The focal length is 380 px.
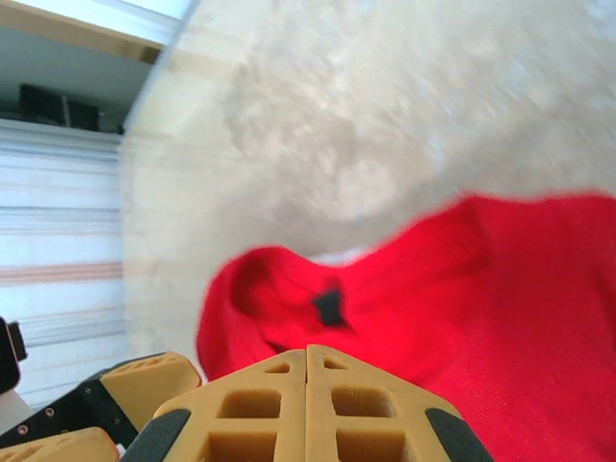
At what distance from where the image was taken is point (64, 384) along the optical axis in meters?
0.65

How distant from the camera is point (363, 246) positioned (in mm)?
204

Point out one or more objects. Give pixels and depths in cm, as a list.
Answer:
- collar [327, 298]: 18.4 cm

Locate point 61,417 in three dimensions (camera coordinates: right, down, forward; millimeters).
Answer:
(-137, 106, 211)

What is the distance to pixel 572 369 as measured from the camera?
11.0cm

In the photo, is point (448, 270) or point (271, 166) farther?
point (271, 166)

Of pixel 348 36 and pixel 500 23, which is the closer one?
pixel 500 23

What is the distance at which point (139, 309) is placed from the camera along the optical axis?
1.931ft

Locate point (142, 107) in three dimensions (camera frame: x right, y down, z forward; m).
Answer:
(-0.248, -0.185, 0.574)

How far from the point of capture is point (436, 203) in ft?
0.55

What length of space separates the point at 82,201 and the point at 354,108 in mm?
682

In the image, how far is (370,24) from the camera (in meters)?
0.20

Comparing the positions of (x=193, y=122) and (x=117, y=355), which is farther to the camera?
(x=117, y=355)

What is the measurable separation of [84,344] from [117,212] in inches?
9.96

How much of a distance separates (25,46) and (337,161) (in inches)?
132.35

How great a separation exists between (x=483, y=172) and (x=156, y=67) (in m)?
0.50

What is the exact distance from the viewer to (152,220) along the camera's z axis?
1.736 feet

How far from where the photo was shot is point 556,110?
0.428ft
